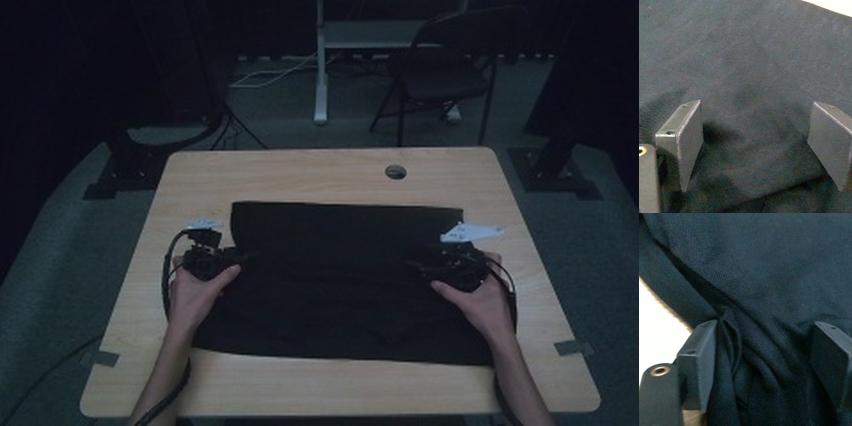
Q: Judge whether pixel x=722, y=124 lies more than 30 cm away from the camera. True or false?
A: false
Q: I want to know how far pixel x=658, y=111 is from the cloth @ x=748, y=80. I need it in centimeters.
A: approx. 7.7 cm
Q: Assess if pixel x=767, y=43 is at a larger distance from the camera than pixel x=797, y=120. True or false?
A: true
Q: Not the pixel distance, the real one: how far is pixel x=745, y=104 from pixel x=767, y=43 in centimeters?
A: approx. 7.7 cm
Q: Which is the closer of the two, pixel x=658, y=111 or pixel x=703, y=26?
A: pixel x=658, y=111
